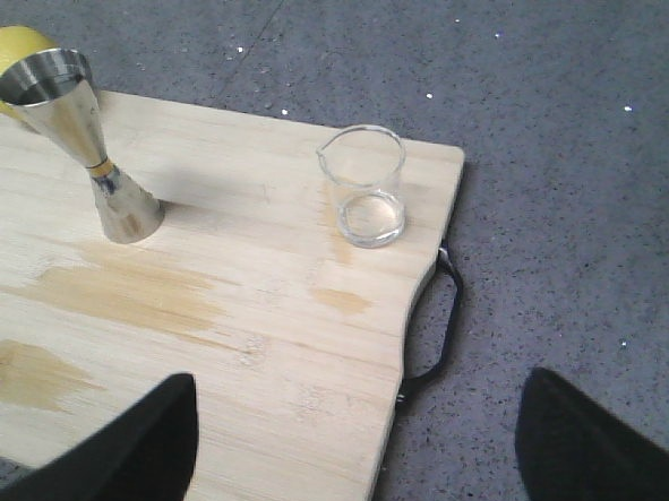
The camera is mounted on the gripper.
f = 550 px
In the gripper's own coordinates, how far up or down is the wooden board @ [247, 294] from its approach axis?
The gripper should go 6 centimeters down.
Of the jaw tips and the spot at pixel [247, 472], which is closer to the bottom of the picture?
The spot at pixel [247, 472] is closer to the bottom edge than the jaw tips.
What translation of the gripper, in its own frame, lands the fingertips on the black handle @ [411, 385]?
It's 3 centimeters right, 10 centimeters down and 15 centimeters forward.
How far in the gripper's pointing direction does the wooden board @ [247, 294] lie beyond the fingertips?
Around 20 centimeters forward.
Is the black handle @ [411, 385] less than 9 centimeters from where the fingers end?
No.
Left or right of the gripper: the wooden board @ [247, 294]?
left
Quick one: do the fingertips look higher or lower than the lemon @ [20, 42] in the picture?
In the picture, the fingertips appear lower than the lemon @ [20, 42].
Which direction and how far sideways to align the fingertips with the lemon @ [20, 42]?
About 24 centimeters left.
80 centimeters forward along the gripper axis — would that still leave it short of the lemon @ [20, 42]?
No.
